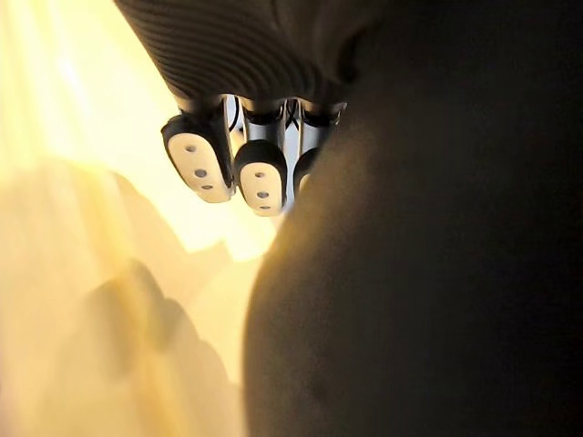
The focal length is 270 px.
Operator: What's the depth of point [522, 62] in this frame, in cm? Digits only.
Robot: 4.0
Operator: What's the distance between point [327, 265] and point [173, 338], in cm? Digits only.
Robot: 10.5
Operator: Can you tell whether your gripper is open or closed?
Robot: Not clearly from this view
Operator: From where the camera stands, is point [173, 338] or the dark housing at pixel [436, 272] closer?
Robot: dark housing at pixel [436, 272]
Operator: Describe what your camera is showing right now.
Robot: A large, dark, out-of-focus shape fills the right side of the view. Near the top, dark ridged material leads to metal finger segments with pale dotted pads. The background is a bright, yellowish surface with soft shadows across it.
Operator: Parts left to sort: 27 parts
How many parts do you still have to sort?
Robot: 27 parts
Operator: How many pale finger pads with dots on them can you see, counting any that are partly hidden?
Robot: I can see three pale pads, one of them mostly hidden.
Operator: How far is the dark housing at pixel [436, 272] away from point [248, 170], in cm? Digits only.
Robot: 7.7
